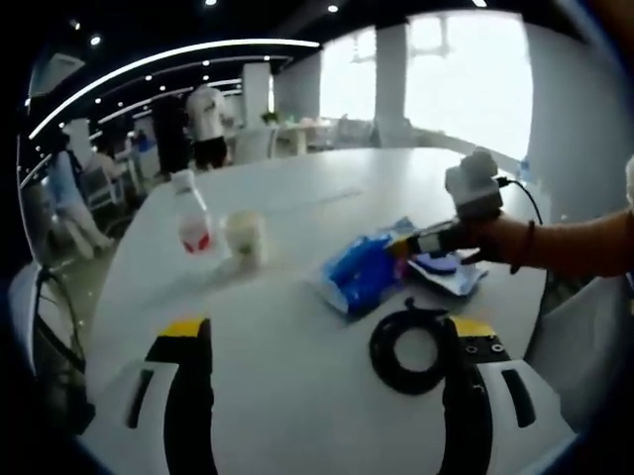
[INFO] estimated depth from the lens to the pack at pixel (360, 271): 28.6 centimeters
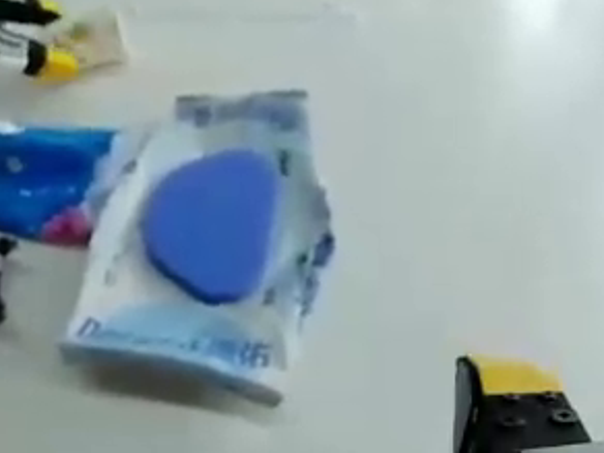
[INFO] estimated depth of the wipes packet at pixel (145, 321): 19.5 centimeters
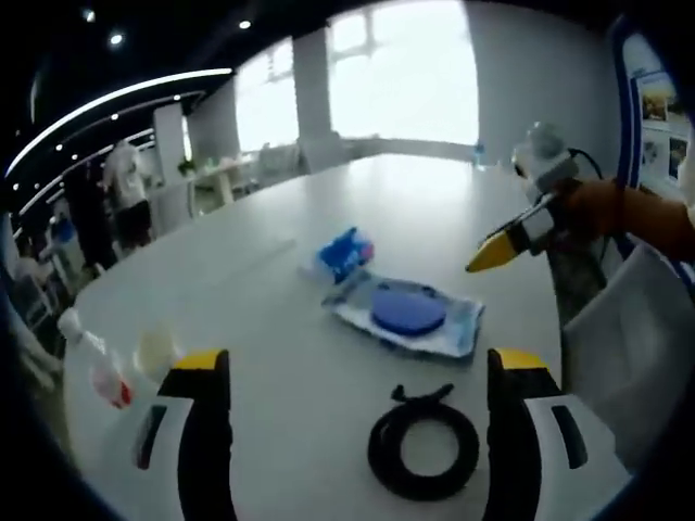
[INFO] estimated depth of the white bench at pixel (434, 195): 79.1 centimeters
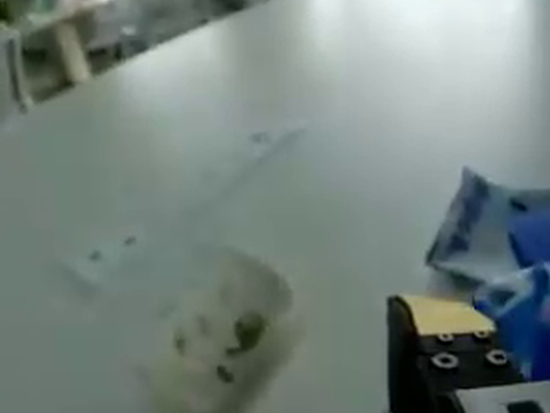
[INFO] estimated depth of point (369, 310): 26.8 centimeters
